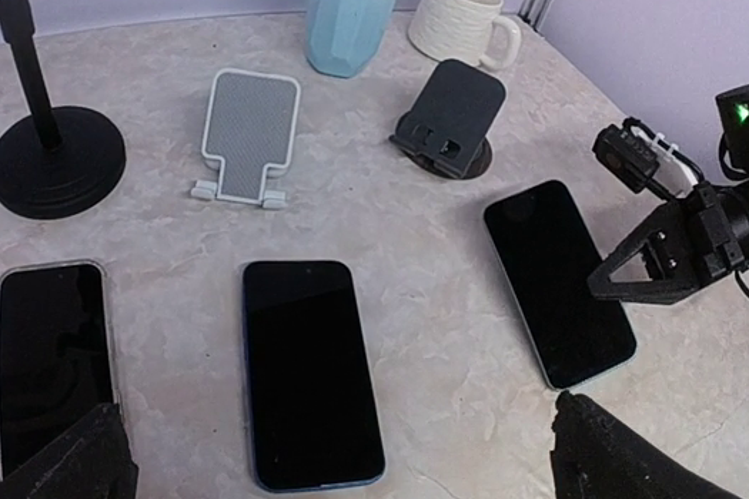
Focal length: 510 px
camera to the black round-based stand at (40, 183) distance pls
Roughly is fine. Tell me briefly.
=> Around 32 centimetres.
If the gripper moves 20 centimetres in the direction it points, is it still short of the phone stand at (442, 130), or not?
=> Yes
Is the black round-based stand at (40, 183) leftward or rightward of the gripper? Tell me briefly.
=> Left for the black round-based stand at (40, 183).
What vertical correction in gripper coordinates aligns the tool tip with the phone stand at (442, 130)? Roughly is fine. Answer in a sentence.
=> The gripper's vertical error to the phone stand at (442, 130), expressed in its own frame, is 6 centimetres down.
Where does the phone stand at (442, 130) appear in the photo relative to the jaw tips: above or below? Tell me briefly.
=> The phone stand at (442, 130) appears above the jaw tips in the photo.
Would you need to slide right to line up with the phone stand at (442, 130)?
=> Yes
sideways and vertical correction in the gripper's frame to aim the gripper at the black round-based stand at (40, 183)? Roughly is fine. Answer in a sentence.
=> It's 21 centimetres to the left and 5 centimetres down in the gripper's frame.
